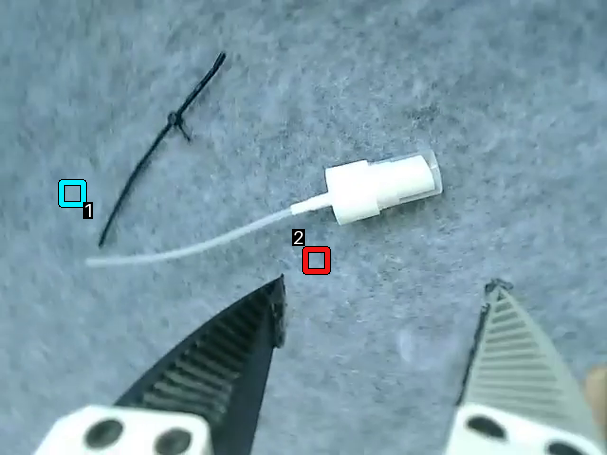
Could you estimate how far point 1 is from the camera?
It's roughly 8.1 inches from the lens.
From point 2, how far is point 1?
It comes to 4.7 inches.
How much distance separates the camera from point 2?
Depth: 7.6 inches.
